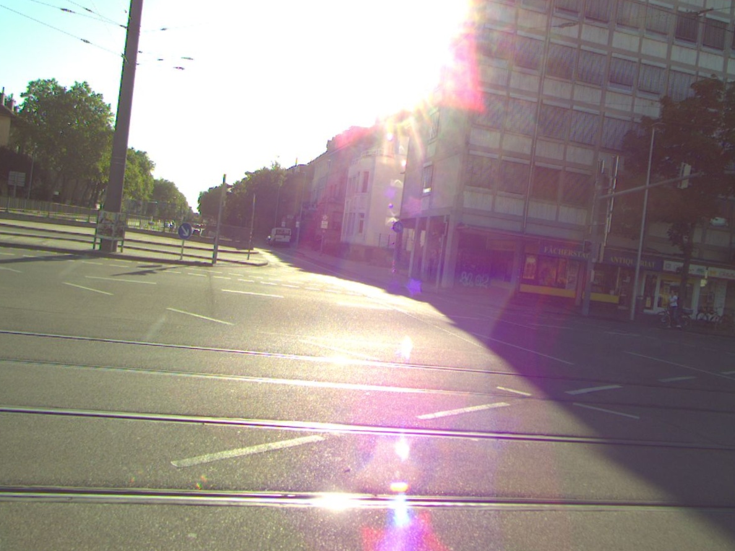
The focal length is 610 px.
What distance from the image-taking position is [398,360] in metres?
8.96

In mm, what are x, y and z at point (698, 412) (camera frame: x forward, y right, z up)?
(8056, 4425, -1766)

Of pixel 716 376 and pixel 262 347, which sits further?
pixel 716 376

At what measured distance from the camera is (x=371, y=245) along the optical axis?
54.4 m

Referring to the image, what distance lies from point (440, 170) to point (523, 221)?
18.5ft

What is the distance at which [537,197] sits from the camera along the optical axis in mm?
31433

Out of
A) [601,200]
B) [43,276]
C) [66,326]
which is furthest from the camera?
[601,200]

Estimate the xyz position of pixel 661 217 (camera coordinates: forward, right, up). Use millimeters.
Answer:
(28142, 13810, 2622)

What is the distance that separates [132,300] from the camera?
11411 millimetres

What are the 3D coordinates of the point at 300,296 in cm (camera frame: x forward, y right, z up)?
(1663, -177, -53)

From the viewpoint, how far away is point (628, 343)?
636 inches

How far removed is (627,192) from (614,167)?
2.12 m

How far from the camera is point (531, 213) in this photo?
31.1 metres

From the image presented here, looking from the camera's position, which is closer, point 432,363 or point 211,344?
point 211,344

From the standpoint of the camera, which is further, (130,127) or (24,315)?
(130,127)

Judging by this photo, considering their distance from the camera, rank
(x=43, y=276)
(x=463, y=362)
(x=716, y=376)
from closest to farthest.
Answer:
(x=463, y=362) < (x=716, y=376) < (x=43, y=276)

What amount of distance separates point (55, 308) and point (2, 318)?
1295 mm

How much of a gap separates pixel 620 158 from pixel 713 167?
6.15 meters

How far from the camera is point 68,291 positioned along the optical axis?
1156 cm

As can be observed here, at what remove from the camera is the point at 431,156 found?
1412 inches

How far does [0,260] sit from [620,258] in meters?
26.5

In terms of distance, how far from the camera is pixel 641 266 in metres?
30.6

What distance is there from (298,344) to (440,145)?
26.8 meters
